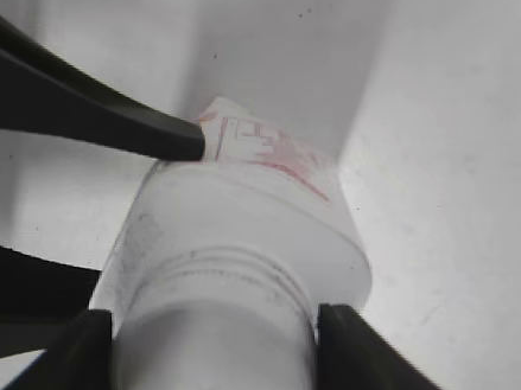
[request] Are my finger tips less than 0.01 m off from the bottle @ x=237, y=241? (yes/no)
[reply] no
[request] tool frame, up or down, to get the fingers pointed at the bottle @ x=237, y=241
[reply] up
